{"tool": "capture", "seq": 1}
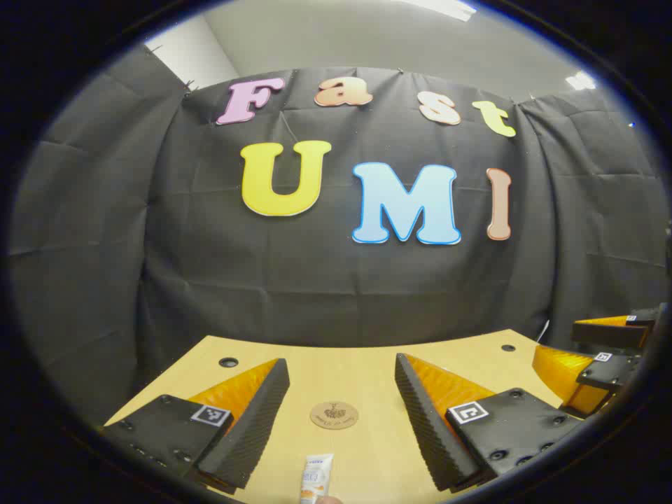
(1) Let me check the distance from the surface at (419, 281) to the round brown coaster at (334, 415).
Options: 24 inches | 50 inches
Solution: 24 inches
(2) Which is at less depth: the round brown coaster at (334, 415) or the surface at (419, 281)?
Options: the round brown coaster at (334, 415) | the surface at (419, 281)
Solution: the round brown coaster at (334, 415)
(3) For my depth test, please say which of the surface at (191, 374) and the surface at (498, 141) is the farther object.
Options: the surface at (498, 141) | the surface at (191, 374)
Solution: the surface at (498, 141)
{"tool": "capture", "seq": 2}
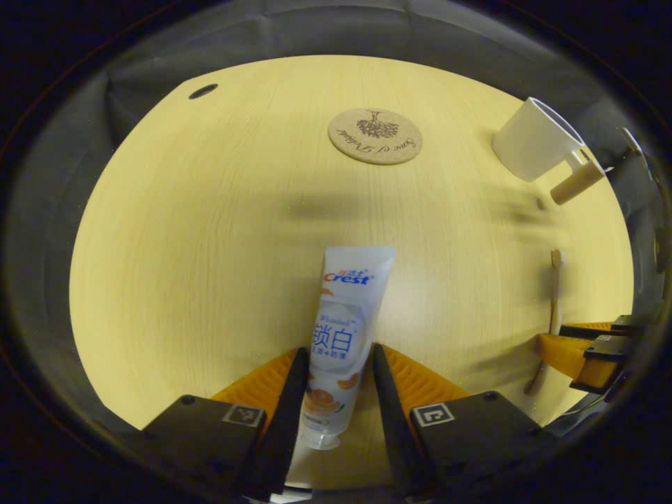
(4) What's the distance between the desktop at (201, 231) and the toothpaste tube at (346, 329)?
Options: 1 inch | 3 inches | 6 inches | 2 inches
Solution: 6 inches
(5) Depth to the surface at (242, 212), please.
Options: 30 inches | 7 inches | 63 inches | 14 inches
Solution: 7 inches
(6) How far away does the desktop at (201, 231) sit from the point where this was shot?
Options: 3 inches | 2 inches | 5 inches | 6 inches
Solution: 6 inches
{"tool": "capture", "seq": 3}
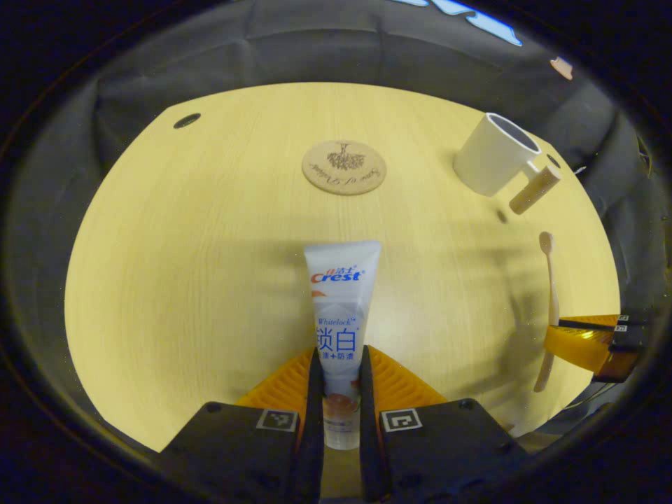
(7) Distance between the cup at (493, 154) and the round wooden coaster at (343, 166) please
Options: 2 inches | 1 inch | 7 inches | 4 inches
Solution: 7 inches
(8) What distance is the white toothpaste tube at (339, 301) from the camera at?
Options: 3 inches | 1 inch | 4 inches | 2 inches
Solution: 4 inches
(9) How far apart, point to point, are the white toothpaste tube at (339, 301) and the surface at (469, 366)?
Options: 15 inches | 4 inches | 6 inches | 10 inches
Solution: 6 inches
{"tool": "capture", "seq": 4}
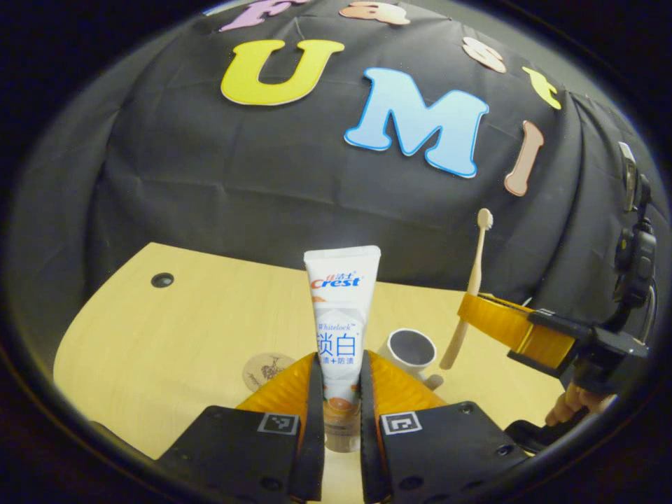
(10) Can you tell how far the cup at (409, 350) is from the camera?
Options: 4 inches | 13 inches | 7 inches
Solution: 13 inches
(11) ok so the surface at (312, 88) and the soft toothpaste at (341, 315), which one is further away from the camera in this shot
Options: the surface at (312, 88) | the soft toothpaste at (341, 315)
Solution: the surface at (312, 88)
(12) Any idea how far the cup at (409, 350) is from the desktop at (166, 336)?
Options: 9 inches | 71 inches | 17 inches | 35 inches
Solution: 17 inches
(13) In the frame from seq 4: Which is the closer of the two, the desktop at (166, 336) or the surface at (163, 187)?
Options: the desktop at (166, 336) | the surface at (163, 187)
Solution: the desktop at (166, 336)
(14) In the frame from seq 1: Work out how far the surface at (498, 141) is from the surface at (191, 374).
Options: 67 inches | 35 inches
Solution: 67 inches
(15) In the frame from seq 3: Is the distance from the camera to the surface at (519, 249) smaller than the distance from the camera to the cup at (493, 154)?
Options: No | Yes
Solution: No
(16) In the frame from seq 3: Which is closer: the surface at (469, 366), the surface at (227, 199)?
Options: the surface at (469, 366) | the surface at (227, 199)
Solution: the surface at (469, 366)
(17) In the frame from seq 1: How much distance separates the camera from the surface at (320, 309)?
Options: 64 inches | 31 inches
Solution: 31 inches
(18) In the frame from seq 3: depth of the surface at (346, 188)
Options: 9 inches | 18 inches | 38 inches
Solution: 9 inches
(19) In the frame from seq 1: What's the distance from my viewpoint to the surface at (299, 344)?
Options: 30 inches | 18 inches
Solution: 30 inches
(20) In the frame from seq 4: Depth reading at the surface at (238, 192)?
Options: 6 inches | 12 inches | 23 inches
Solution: 23 inches
